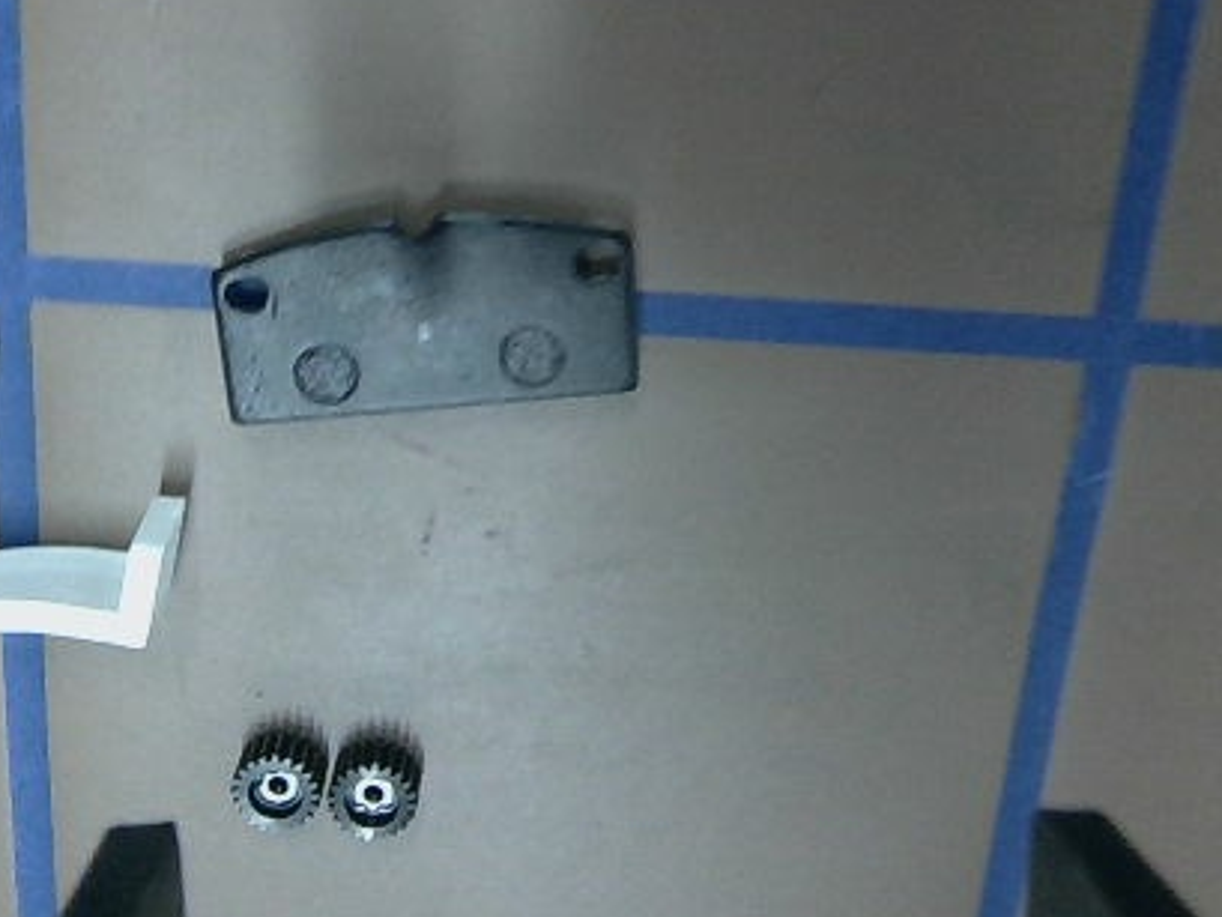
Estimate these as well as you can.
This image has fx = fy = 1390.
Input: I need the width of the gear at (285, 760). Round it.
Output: roughly 2 cm
